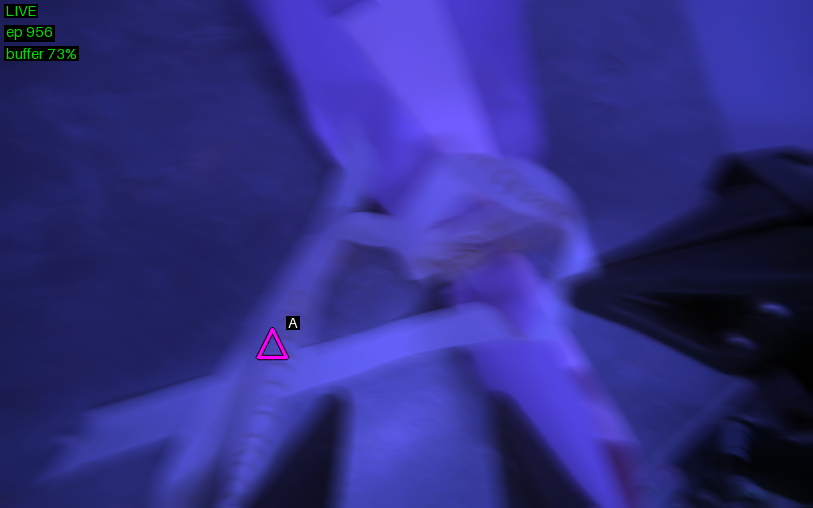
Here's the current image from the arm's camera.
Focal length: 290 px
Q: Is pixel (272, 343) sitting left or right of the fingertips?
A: Left
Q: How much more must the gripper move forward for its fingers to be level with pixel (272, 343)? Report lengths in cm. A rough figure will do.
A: Roughly 8 cm
